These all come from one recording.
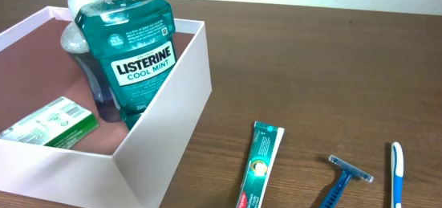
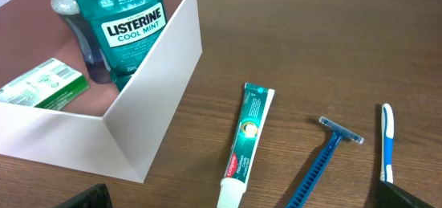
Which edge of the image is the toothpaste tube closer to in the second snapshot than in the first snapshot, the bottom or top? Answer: top
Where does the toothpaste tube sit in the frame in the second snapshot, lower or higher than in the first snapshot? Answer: higher
